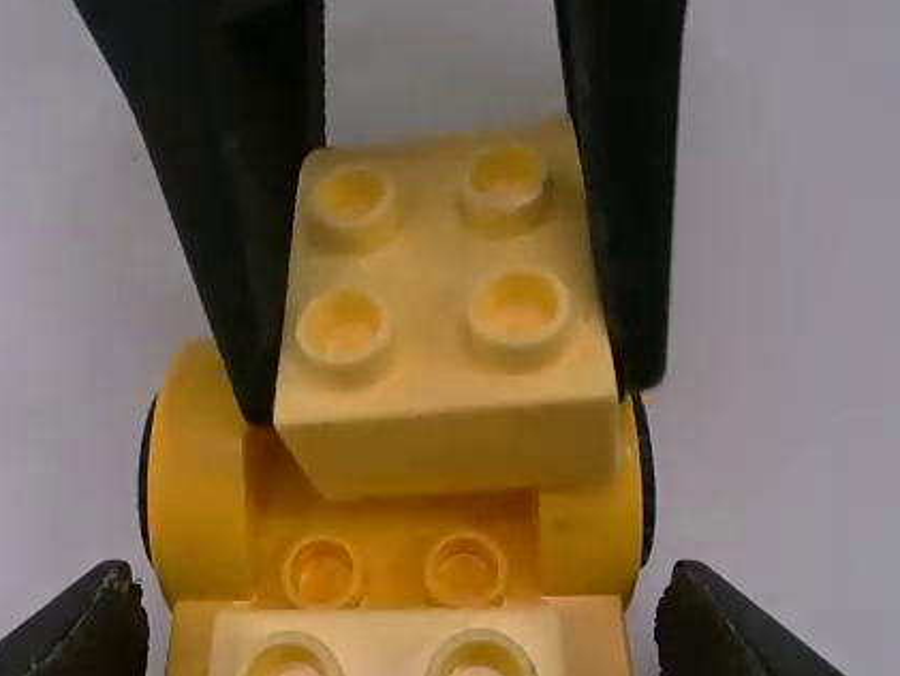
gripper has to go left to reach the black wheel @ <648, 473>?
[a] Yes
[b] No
[b]
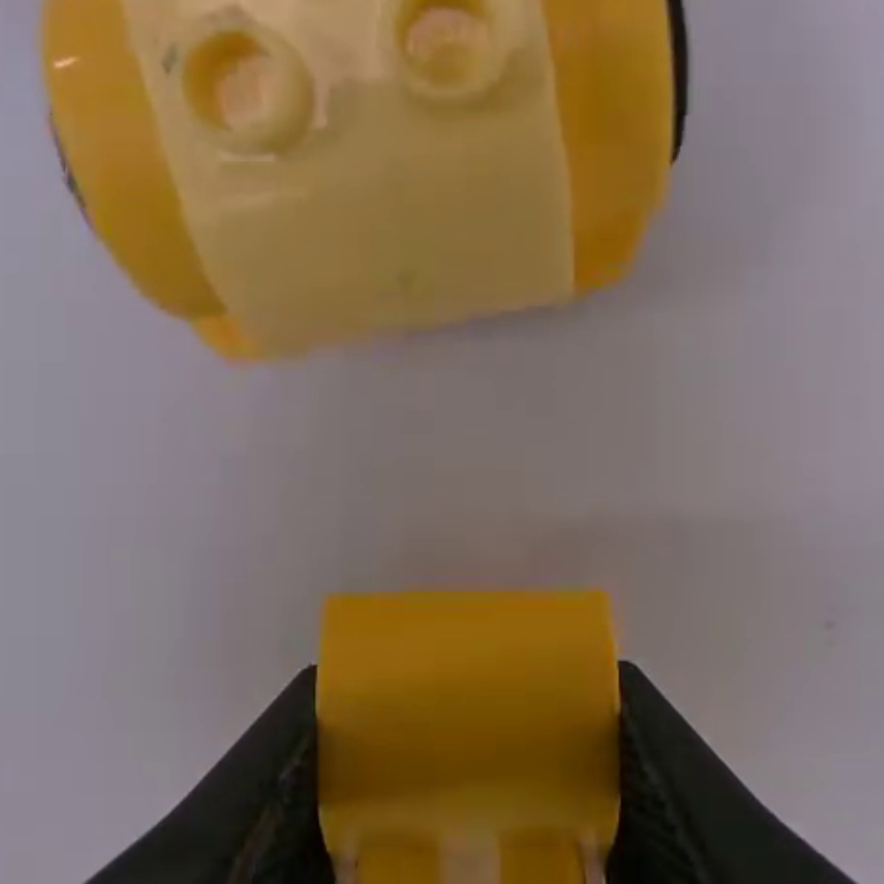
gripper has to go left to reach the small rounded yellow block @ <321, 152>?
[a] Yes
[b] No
[a]
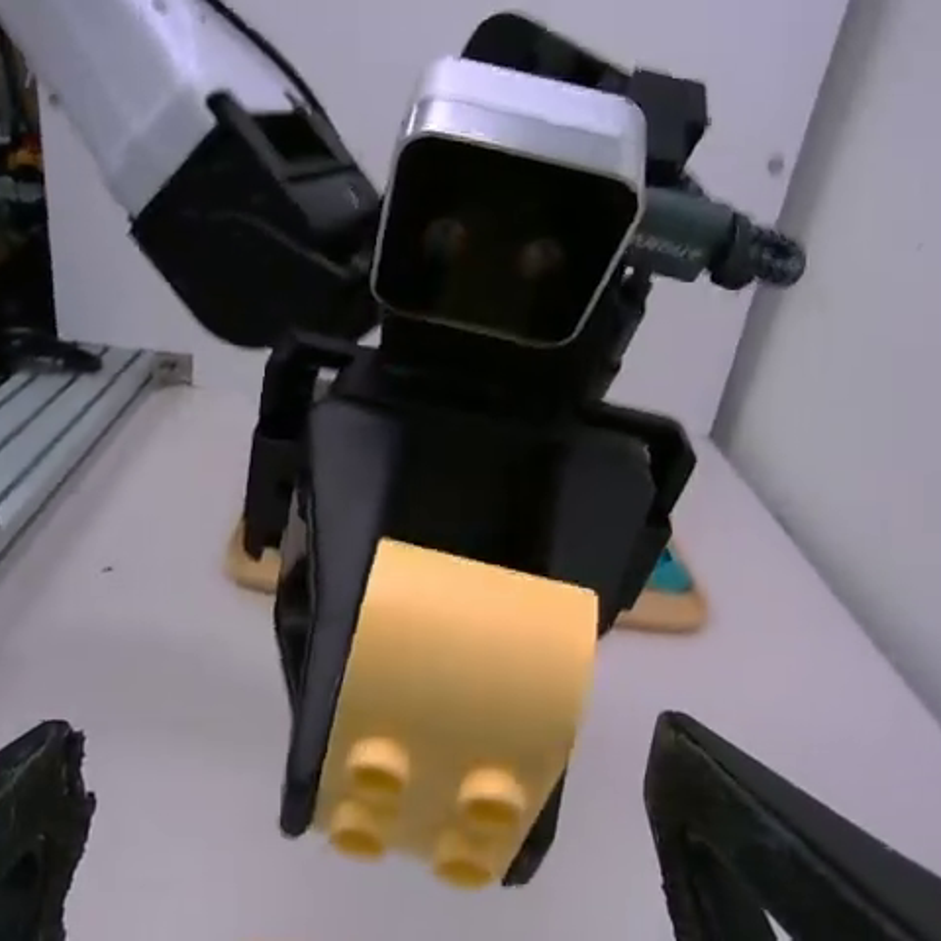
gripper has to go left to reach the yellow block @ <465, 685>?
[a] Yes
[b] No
[b]
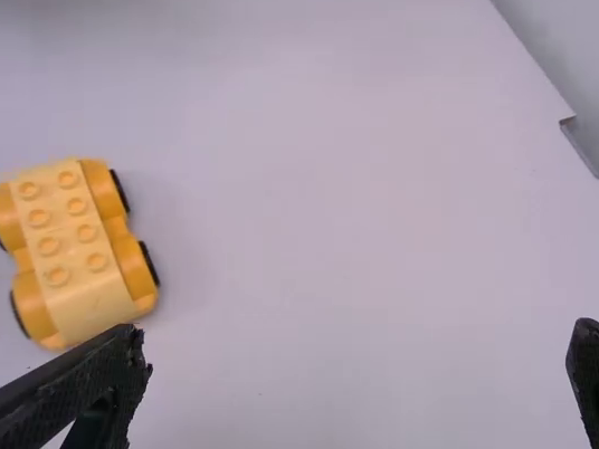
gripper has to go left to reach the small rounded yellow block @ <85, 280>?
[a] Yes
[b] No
[a]
